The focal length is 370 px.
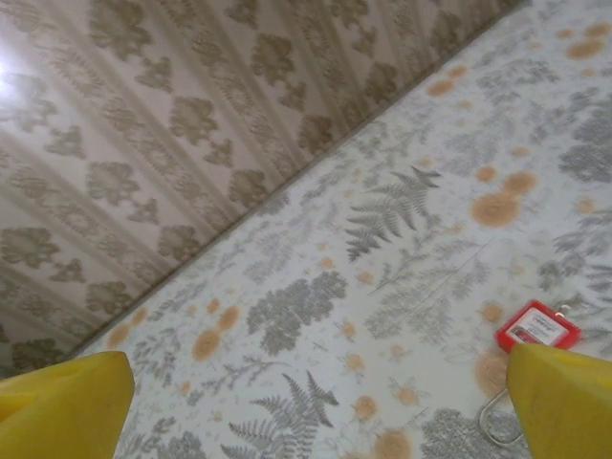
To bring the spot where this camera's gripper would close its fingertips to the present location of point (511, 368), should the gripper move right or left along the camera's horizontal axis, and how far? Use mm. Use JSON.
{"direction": "right", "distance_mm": 49}

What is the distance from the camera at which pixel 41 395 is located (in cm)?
7.1

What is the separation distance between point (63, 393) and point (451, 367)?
1.003ft

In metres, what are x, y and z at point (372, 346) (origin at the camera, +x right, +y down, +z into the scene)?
(0.061, 0.112, 0.358)

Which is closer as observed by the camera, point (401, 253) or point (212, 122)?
point (401, 253)

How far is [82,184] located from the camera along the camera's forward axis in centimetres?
49.5

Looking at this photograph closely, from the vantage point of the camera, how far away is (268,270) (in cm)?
49.2

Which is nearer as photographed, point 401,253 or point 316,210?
point 401,253

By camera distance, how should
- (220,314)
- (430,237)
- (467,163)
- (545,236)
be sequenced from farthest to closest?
(220,314), (467,163), (430,237), (545,236)

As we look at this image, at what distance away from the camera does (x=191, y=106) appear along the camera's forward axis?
1.667ft

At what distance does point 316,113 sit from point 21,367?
617 millimetres

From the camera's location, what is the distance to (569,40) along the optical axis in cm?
50.4

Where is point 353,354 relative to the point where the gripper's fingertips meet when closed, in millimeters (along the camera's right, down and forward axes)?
(41, 86, 268)

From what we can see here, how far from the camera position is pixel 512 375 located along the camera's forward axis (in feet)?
0.304

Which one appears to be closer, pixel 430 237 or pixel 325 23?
pixel 430 237

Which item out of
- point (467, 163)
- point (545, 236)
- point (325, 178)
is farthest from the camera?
point (325, 178)

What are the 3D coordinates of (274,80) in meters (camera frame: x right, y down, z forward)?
(-0.050, -0.217, 0.541)

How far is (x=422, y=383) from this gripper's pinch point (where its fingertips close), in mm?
260

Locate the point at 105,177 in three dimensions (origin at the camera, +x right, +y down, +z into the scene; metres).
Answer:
(-0.277, -0.072, 0.504)

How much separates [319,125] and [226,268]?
0.273 m

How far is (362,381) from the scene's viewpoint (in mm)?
341

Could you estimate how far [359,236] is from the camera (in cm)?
45.6

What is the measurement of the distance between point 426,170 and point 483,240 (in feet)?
0.442

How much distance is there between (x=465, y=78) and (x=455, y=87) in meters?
0.022

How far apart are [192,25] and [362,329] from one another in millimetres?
417

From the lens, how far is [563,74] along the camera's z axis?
18.49 inches

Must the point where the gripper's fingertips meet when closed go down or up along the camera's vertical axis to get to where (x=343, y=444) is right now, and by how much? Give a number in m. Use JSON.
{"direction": "down", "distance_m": 0.147}
